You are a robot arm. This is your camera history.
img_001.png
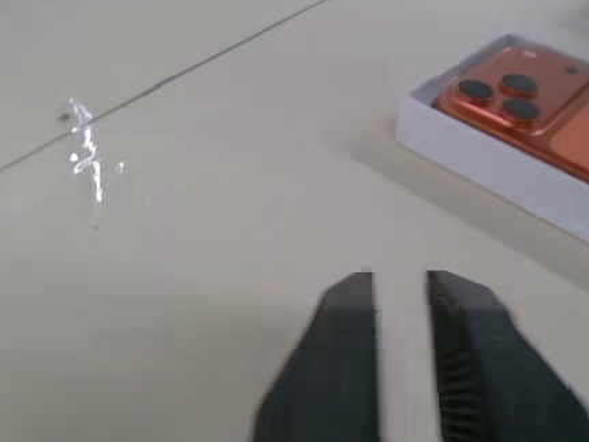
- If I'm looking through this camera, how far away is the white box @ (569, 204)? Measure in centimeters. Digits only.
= 17.9
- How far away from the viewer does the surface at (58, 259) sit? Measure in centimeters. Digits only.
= 17.1
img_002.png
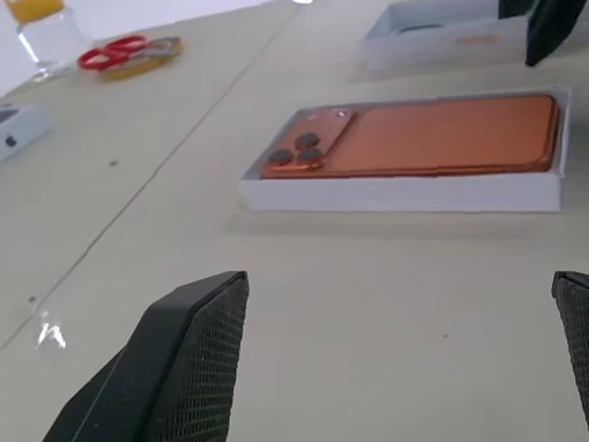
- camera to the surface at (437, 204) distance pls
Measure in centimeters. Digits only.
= 26.2
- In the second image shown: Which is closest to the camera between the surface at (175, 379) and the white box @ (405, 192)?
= surface at (175, 379)
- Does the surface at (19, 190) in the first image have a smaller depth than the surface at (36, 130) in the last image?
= yes
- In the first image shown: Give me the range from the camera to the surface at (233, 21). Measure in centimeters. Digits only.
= 29.8
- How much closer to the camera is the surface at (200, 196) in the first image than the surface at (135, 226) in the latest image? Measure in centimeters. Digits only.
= 15.7
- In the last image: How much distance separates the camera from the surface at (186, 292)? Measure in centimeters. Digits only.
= 9.1
